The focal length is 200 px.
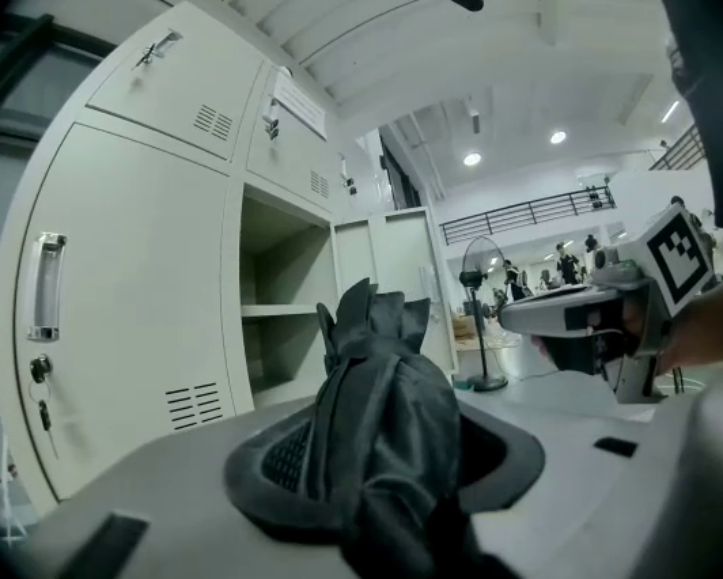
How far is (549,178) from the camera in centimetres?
396.0

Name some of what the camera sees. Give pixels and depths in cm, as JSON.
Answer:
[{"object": "fabric", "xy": [382, 397], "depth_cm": 8.4}]

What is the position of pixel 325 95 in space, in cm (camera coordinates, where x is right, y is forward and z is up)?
(-32.5, 128.6, 157.4)

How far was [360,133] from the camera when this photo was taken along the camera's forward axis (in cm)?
152.8

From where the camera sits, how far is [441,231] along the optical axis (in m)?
5.839

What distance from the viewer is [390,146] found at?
3.915 m

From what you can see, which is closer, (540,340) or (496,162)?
(540,340)

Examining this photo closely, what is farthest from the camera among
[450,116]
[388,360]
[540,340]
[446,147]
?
[446,147]

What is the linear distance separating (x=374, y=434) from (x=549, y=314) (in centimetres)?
15.9

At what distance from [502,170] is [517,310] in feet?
22.290

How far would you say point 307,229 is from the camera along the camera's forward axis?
1.883 feet

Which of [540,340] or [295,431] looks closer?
[295,431]

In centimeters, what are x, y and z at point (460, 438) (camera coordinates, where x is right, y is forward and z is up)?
(4.0, 7.0, -6.3)

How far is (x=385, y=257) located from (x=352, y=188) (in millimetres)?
271

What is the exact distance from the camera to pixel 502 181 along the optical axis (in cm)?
467.4

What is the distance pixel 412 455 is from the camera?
0.219 feet

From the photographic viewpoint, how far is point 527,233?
453.4 centimetres

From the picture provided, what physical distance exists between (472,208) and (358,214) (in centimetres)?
597.7
